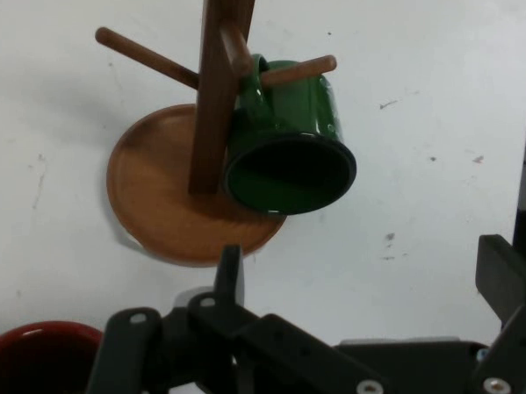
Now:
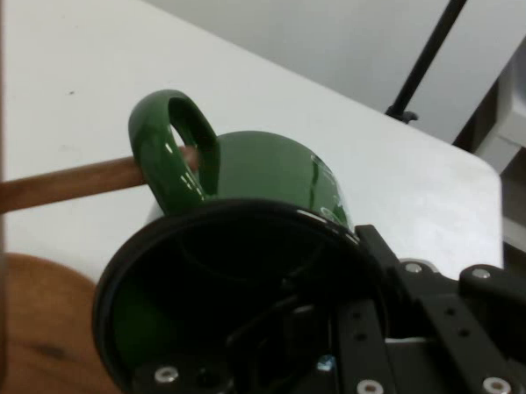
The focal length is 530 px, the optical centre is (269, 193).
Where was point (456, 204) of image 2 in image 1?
[502, 35]
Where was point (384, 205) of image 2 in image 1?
[441, 43]
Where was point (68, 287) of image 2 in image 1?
hidden
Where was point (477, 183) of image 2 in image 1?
[523, 15]
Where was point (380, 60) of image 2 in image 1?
out of view
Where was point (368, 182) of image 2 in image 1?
[429, 24]
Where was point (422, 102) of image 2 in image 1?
out of view
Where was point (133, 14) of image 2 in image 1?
out of view
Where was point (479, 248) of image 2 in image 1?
[516, 73]
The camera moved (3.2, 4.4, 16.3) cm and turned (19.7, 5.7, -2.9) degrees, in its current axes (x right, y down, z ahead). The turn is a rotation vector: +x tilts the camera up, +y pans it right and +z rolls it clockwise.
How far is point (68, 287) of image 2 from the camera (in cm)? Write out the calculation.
Match in image 1: hidden, so can't triangulate
Estimated depth ≈ 29.3 cm
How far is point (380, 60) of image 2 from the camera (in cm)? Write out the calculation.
Match in image 1: out of view, so can't triangulate
Estimated depth ≈ 94.4 cm
